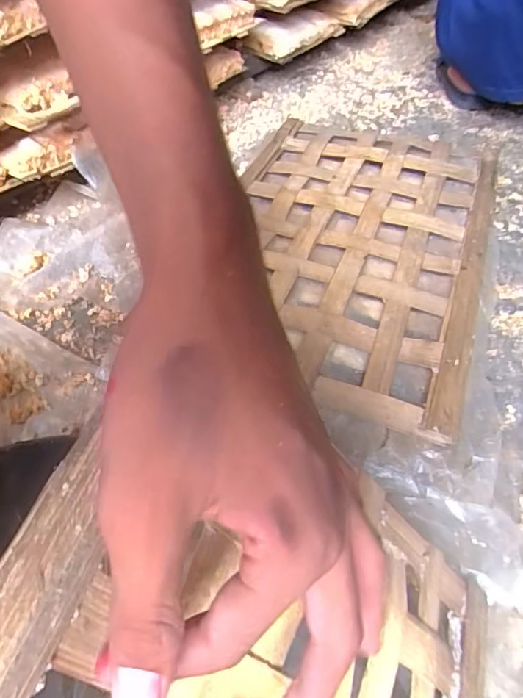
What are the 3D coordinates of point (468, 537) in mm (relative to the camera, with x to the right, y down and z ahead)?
(168, 153, 406)

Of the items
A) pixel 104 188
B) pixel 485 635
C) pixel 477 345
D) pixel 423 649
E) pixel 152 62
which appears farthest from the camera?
pixel 104 188

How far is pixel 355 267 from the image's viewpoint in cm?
57.8

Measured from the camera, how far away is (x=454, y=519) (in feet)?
1.352

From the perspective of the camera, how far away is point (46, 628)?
152mm

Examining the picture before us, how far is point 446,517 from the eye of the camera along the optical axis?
411 mm

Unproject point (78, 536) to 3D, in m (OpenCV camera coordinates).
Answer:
(-0.061, 0.062, 0.166)

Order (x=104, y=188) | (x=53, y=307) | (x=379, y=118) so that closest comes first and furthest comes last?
(x=53, y=307)
(x=104, y=188)
(x=379, y=118)

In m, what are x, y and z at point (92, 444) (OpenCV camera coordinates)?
(-0.060, 0.034, 0.177)

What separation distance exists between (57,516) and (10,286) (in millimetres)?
551

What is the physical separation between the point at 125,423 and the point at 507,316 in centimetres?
56.3

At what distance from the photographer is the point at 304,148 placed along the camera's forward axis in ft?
2.544

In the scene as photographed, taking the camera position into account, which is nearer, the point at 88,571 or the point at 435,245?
the point at 88,571

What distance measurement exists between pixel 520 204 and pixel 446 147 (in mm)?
141

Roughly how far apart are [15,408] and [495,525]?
18.51 inches

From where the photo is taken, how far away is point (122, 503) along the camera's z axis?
130 mm

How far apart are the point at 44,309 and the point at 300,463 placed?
551 millimetres

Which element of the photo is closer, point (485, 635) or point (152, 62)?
point (152, 62)

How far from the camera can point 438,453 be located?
17.07 inches

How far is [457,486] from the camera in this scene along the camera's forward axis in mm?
423

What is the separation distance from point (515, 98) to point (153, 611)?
101.9 centimetres

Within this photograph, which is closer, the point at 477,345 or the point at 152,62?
the point at 152,62

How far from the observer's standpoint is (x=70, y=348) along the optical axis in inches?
22.53
